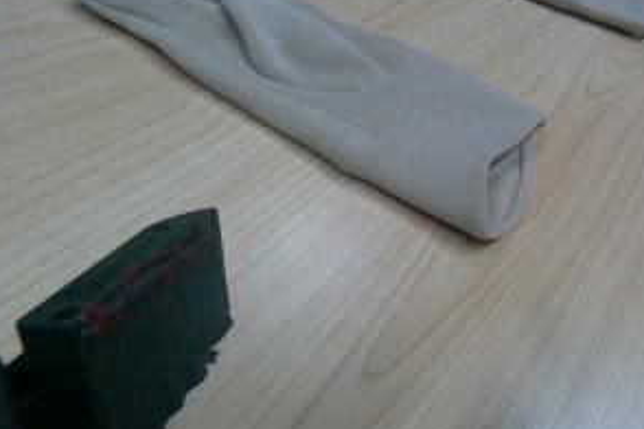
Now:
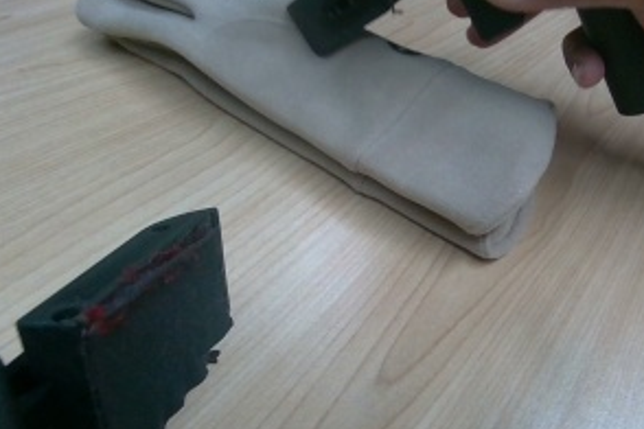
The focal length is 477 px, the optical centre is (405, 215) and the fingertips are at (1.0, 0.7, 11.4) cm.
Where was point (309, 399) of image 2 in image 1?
[288, 395]
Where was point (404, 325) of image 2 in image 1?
[391, 315]
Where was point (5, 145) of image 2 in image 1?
out of view
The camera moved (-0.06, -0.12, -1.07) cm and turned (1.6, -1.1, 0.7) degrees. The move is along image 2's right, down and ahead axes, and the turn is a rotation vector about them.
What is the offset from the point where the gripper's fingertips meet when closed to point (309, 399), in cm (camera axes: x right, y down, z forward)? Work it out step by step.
Same point in image 1: (288, 395)
Lens distortion: small
Corrected for the turn = (288, 395) rotated by (-1.6, 1.1, -0.7) degrees = (299, 411)
Parallax in y = 411 - 399 = 12 px
Pixels from centre = 411 - 215 = 196 px
Depth = (focal length × move down - pixels from centre × move ahead) / parallax = (477 × (-0.12) - 196 × (-1.07)) / 12 = (-57.24 - (-209.72)) / 12 = 152.48 / 12 = 12.7 cm
Right of the camera = (x - centre x) × depth / focal length = (309 - 405) × 12.7 / 477 = -2.6 cm
Down from the camera = (y - centre y) × depth / focal length = (399 - 215) × 12.7 / 477 = 4.9 cm
Offset = (right, down, depth) - fingertips = (-2.6, 4.9, 12.7) - (1.0, 0.7, 11.4) = (-3.6, 4.2, 1.3) cm
If I closed now, would that point be between the fingertips? no
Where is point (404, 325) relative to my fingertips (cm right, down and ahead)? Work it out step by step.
Same point in image 1: (391, 315)
Lens distortion: small
Corrected for the turn = (391, 315) rotated by (-1.6, 1.1, -0.7) degrees = (401, 329)
Parallax in y = 329 - 325 = 4 px, too small to triangulate
Depth ≈ 15.0 cm
Right of the camera = (x - centre x) × depth / focal length = (404 - 405) × 15.0 / 477 = 0.0 cm
Down from the camera = (y - centre y) × depth / focal length = (325 - 215) × 15.0 / 477 = 3.5 cm
Offset = (right, down, depth) - fingertips = (0.0, 3.5, 15.0) - (1.0, 0.7, 11.4) = (-1.0, 2.8, 3.6) cm
If I closed now, would that point be between the fingertips? no
